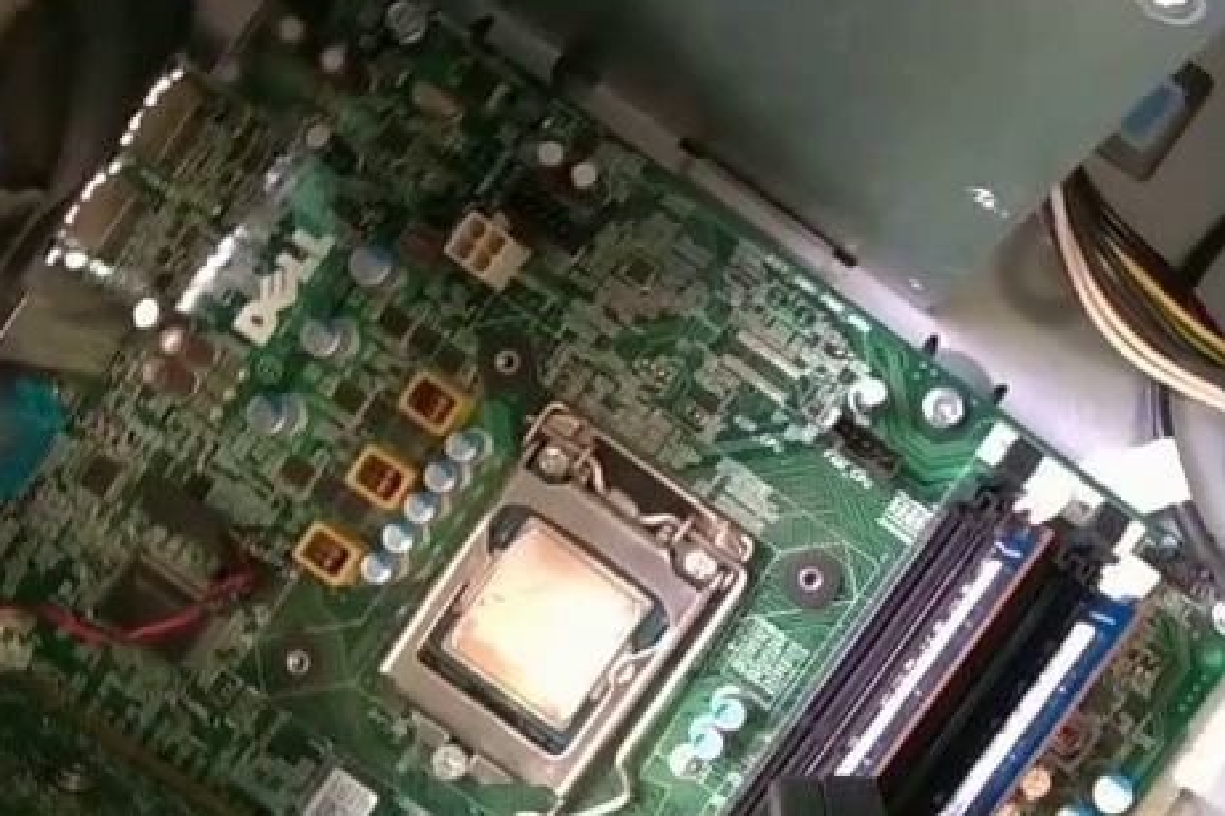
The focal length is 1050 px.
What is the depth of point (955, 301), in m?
0.219
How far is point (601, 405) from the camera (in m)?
0.212
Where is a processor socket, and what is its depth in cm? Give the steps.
Pixel: (554, 639)
Endpoints: (476, 751), (661, 474)
Apparent size = √((661 - 476)² + (751 - 474)²) = 333 px
Real size ≈ 6.7 cm
Distance from the camera = focal length × real size / apparent size = 1050 × 6.7 / 333 = 21.1 cm
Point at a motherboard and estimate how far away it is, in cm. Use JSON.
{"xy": [476, 495], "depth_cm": 20.9}
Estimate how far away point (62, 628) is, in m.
0.215
